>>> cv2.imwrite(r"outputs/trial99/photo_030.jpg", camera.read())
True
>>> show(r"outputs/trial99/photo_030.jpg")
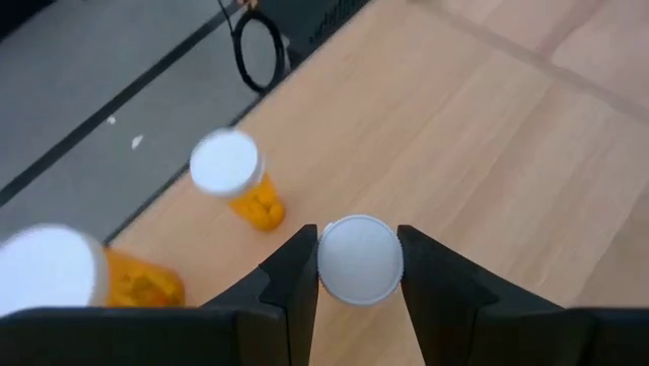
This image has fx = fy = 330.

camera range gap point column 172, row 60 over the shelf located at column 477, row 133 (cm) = 124.7
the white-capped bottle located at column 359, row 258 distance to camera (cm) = 9.2
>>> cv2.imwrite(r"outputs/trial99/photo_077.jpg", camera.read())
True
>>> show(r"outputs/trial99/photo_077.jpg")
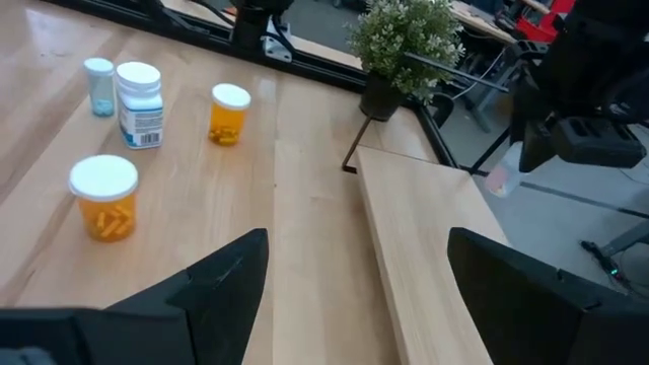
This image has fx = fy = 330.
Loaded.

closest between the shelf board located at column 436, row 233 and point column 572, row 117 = point column 572, row 117
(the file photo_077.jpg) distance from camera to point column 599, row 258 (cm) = 215.8
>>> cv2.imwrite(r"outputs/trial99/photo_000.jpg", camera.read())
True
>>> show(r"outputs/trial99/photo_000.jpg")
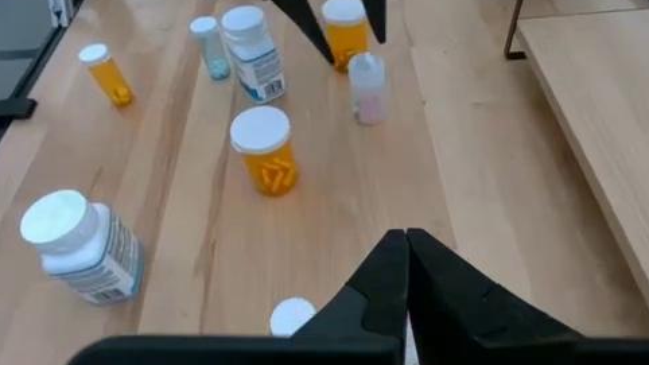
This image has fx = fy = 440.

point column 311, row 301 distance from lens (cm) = 31.6
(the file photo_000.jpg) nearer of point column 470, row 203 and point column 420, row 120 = point column 470, row 203
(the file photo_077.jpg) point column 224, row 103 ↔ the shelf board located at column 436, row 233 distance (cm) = 28.8
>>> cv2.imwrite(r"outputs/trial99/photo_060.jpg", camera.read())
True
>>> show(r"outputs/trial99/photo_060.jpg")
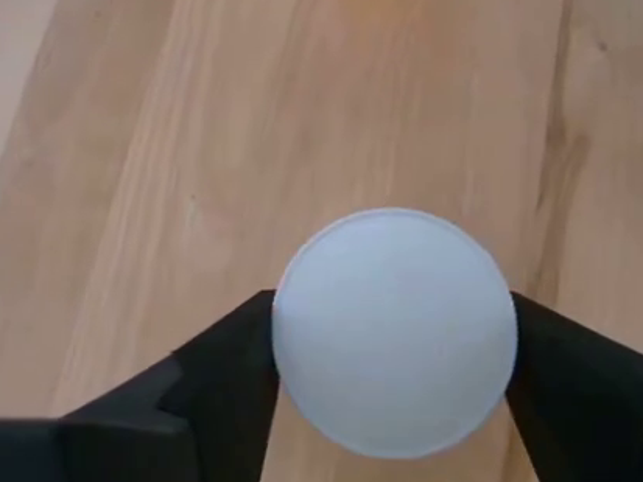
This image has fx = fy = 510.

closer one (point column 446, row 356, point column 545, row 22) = point column 446, row 356
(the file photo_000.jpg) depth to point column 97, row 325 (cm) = 32.6
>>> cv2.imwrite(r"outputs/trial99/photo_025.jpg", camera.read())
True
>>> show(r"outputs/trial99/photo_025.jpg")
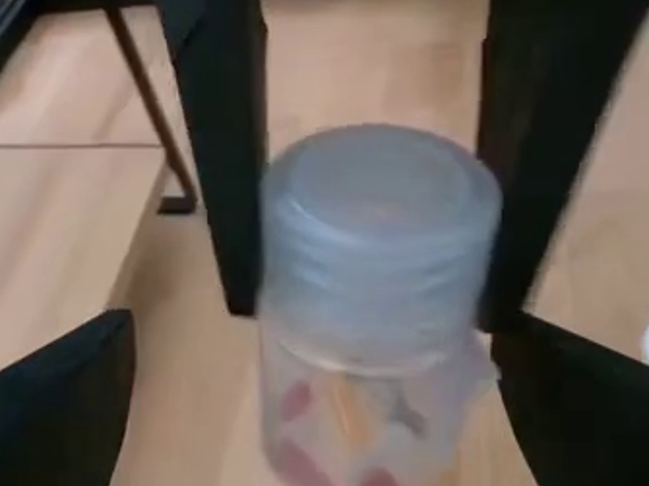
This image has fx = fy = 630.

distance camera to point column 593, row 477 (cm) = 8.6
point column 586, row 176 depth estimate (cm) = 32.7
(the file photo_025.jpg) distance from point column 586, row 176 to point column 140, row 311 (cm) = 23.4
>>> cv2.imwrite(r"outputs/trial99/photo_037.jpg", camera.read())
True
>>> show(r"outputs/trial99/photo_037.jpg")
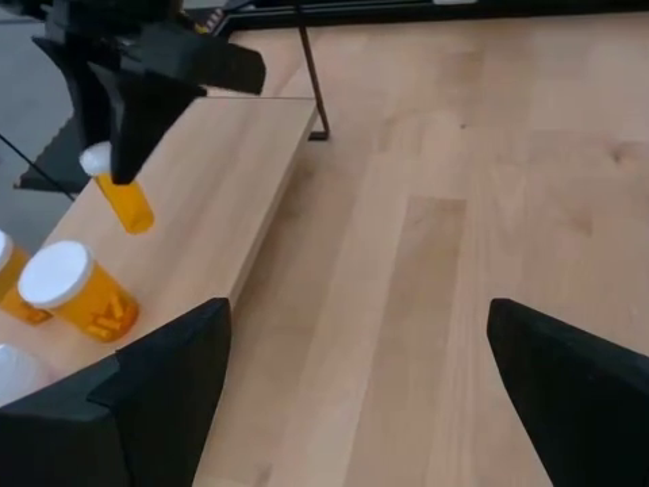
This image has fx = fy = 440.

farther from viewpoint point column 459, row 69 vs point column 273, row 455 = point column 459, row 69
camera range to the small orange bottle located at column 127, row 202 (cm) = 29.1
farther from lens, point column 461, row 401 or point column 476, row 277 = point column 476, row 277
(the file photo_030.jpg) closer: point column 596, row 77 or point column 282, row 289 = point column 282, row 289
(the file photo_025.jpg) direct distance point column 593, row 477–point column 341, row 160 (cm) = 5.4
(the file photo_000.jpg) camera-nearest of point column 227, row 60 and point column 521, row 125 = point column 521, row 125
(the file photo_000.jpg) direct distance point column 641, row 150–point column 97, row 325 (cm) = 42.0
